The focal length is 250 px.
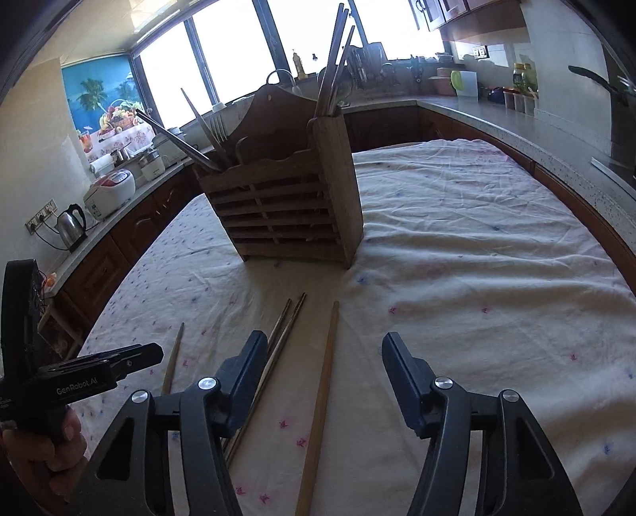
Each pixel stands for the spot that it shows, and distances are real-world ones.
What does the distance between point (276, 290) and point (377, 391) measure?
138 mm

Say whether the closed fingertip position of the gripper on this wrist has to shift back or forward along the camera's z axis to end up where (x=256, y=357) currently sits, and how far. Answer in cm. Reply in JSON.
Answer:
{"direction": "back", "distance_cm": 3.2}

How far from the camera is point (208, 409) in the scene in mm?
64

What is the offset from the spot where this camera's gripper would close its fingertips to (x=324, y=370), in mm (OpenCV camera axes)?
(0, 32, 33)

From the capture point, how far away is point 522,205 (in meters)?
0.234

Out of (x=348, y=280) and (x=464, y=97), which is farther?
(x=464, y=97)

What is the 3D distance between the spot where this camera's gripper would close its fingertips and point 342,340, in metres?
0.052

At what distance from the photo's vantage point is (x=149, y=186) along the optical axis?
1.077 metres

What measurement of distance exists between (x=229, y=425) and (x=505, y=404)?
3.61 inches

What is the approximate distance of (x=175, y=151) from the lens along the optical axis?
4.784 ft

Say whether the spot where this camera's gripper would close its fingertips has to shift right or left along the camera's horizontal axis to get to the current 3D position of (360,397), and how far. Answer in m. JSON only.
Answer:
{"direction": "right", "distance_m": 0.023}

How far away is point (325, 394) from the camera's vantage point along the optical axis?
5.83 inches

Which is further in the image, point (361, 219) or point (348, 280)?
point (361, 219)

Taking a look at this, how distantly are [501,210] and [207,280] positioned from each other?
37.6cm

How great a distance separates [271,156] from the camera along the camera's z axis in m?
0.209

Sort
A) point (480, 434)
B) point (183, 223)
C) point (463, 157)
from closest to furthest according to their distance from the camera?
point (480, 434) < point (463, 157) < point (183, 223)

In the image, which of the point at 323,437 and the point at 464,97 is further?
the point at 464,97

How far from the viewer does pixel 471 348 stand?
14.2 cm

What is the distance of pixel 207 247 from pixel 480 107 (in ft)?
3.182

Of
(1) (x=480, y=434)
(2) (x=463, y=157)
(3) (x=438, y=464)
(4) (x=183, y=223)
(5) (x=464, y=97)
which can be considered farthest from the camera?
(5) (x=464, y=97)

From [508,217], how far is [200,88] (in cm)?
238.8

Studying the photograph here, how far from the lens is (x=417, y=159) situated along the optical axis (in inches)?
15.72

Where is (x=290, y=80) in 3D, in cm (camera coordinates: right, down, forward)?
(-23.3, -136.9, 133.5)

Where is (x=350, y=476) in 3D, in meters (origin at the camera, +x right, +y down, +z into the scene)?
(0.016, 0.117, 0.103)

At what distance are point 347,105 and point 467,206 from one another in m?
1.172

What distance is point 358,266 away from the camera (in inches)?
9.13

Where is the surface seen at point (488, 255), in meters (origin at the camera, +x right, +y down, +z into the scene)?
(0.157, -0.016, 0.195)
